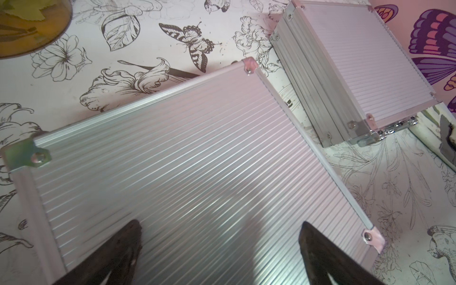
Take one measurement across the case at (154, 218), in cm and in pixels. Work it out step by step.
Physical size ≈ 20.8 cm
Edge pixels: (41, 261), (323, 157)
Size in pixels = √((323 - 41)² + (261 - 157)²) = 301 px
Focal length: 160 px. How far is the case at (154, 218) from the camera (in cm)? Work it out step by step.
Distance from the camera = focal length · physical size / size in pixels = 160 · 20.8 / 301 = 11.1 cm
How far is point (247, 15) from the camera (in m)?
0.298
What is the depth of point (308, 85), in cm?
24.5
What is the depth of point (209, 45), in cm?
24.8
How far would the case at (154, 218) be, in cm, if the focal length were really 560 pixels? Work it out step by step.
Distance from the camera = focal length · physical size / size in pixels = 560 · 20.8 / 301 = 38.7 cm
